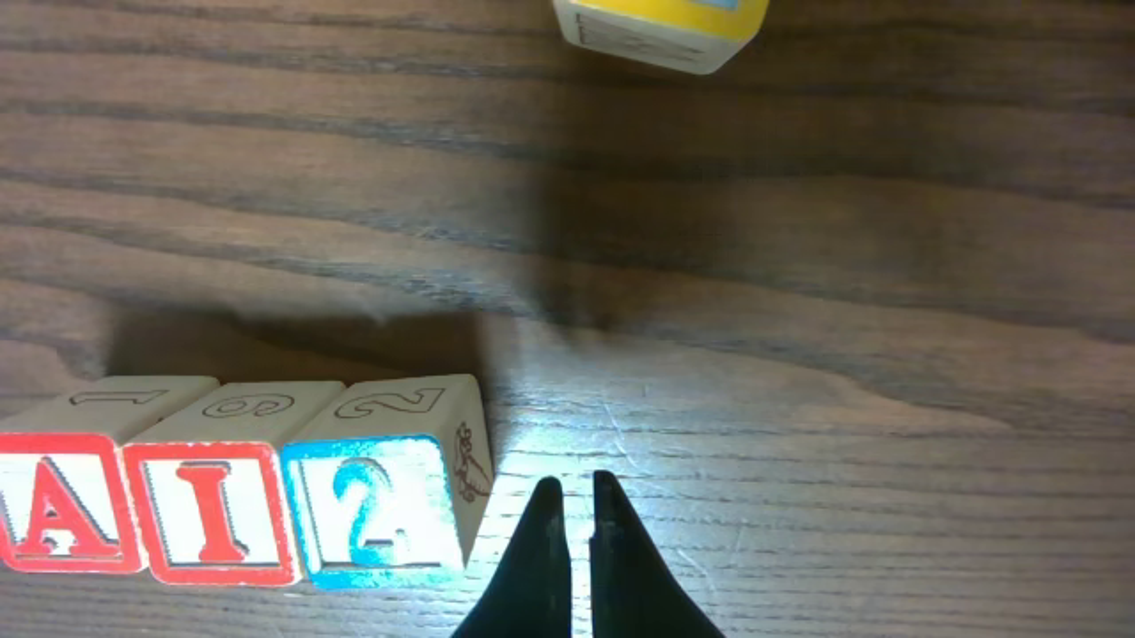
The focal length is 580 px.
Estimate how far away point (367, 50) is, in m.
0.11
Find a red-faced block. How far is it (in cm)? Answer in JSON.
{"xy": [203, 466], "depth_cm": 10.2}
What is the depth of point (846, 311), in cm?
11.7
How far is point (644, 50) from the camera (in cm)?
9.9
